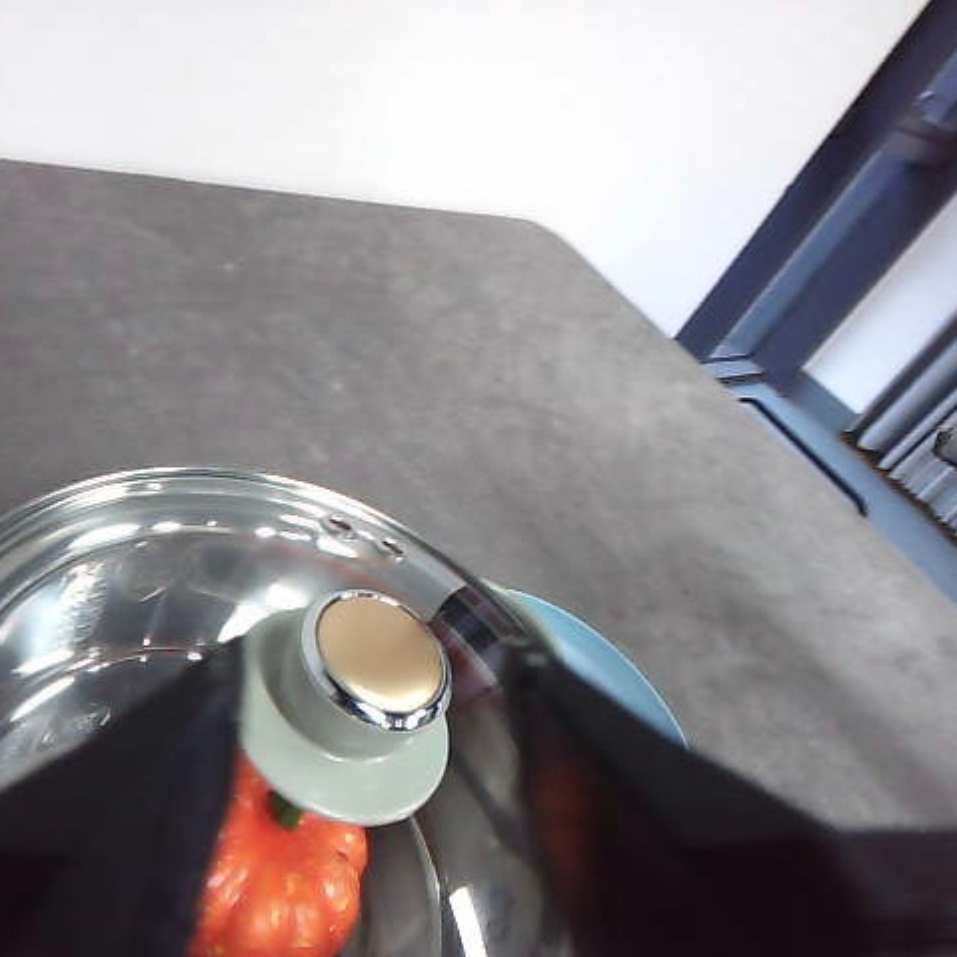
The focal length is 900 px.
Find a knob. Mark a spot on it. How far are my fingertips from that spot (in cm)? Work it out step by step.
Where the fingertips would meet: pixel (376, 661), depth ≈ 13.3 cm
Knob: pixel (366, 680), depth ≈ 23.7 cm
Ahead = object depth - fingertip depth = 23.7 - 13.3 = 10.4 cm
Right of the fingertips ≈ -0.3 cm
Down from the fingertips ≈ 2.6 cm
Total distance = sqrt(ahead^2 + right^2 + down^2) = sqrt(10.4^2 + (-0.3)^2 + 2.6^2) = 10.7 cm
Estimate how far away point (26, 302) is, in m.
0.596
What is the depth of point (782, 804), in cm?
8.3
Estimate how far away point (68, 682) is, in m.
0.327
